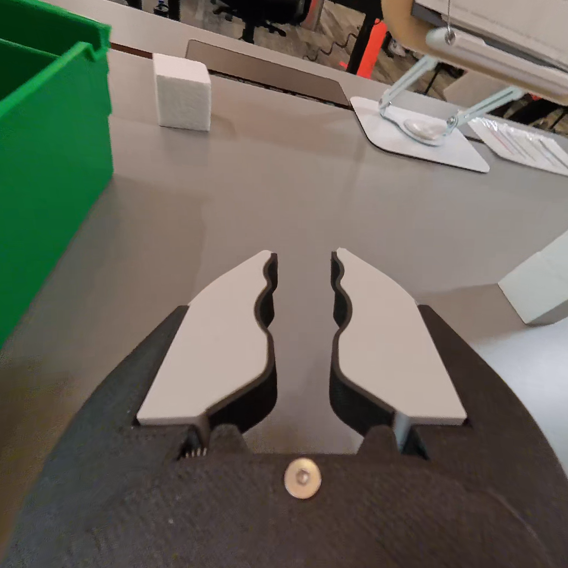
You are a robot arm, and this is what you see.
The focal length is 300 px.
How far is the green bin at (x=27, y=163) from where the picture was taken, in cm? 14.4 cm.
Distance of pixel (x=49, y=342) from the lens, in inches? 6.9 in.
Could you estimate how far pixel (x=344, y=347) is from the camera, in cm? 7.9 cm.
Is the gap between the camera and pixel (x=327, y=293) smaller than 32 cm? Yes.
